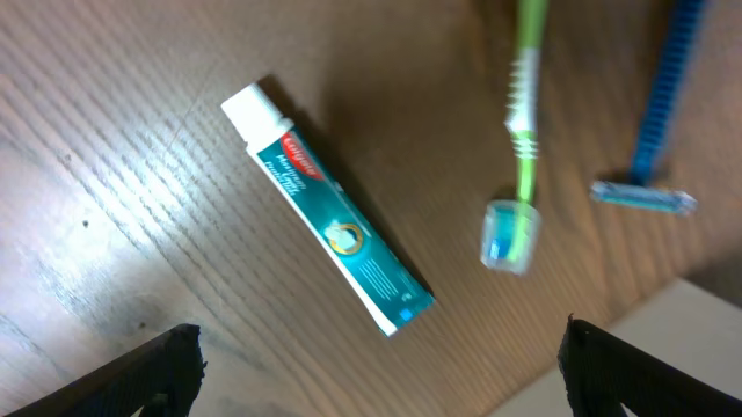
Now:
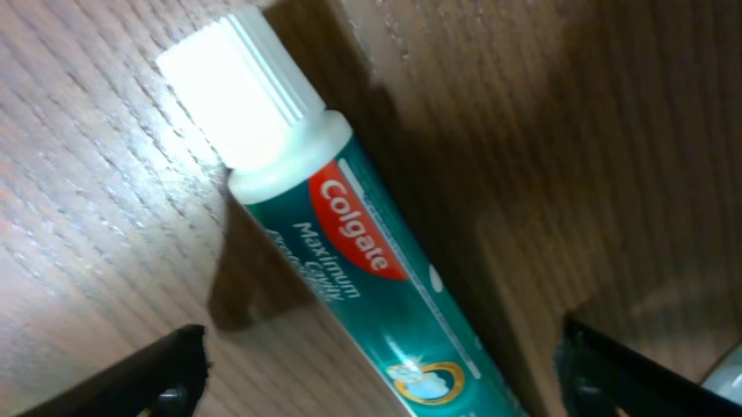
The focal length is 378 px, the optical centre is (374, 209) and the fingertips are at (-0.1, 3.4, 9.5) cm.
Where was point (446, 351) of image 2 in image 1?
[349, 218]
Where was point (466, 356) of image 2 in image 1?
[360, 223]
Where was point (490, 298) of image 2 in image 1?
[370, 203]
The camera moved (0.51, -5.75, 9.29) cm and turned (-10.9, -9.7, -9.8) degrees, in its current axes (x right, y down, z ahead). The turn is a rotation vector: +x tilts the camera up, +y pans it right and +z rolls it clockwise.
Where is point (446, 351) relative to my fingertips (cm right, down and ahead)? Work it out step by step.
In image 1: (349, 218)
Lens distortion: small
Without the rotation = (349, 218) rotated by (10.9, 9.7, 9.8) degrees = (418, 147)
Shift in y = 147 - 351 = -204 px
Pixels from centre = 147 - 209 = -62 px
Depth = (focal length · move down - pixels from centre · move ahead) / shift = (378 · (-5.75) - (-62) · 9.29) / (-204) = (-2173.5 - (-575.98)) / (-204) = -1597.52 / (-204) = 7.8 cm
Right of the camera = (x - centre x) · depth / focal length = (446 - 374) · 7.8 / 378 = 1.5 cm
Down from the camera = (y - centre y) · depth / focal length = (351 - 209) · 7.8 / 378 = 2.9 cm
Offset = (right, down, depth) - fingertips = (1.5, 2.9, 7.8) - (-0.1, 3.4, 9.5) = (1.6, -0.5, -1.7) cm
Is that point where the fingertips would close? maybe
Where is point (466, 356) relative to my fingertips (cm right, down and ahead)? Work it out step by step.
In image 1: (360, 223)
Lens distortion: small
Without the rotation = (360, 223) rotated by (10.9, 9.7, 9.8) degrees = (428, 154)
Shift in y = 154 - 356 = -202 px
Pixels from centre = 154 - 209 = -55 px
Depth = (focal length · move down - pixels from centre · move ahead) / shift = (378 · (-5.75) - (-55) · 9.29) / (-202) = (-2173.5 - (-510.95)) / (-202) = -1662.55 / (-202) = 8.2 cm
Right of the camera = (x - centre x) · depth / focal length = (466 - 374) · 8.2 / 378 = 2.0 cm
Down from the camera = (y - centre y) · depth / focal length = (356 - 209) · 8.2 / 378 = 3.2 cm
Offset = (right, down, depth) - fingertips = (2.0, 3.2, 8.2) - (-0.1, 3.4, 9.5) = (2.1, -0.2, -1.3) cm
Is that point where the fingertips would close? maybe
